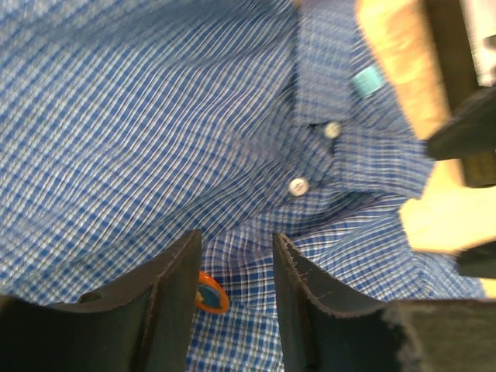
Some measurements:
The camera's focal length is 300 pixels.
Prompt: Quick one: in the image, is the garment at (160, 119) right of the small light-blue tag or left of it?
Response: left

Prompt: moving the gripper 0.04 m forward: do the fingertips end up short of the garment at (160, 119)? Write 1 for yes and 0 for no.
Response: 1

